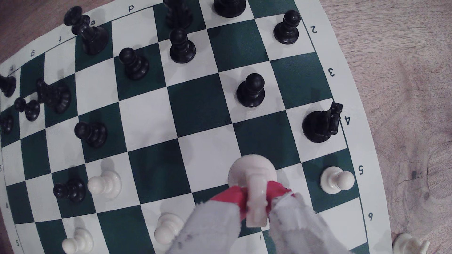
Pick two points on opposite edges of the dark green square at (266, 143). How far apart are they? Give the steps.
Actual size ≈ 3.7 cm
Opposite edges: (240, 150), (293, 136)
Size in the image = sqrt((293 - 240)^2 + (150 - 136)^2) = 55 px
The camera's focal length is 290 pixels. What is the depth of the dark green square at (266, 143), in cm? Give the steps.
Distance from the camera = focal length * actual size / size in the image = 290 * 3.7 / 55 = 19.5 cm
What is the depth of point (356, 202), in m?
0.19
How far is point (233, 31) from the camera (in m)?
0.20
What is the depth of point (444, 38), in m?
0.22
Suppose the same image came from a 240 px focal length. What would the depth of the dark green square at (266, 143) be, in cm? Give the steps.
Distance from the camera = focal length * actual size / size in the image = 240 * 3.7 / 55 = 16.1 cm
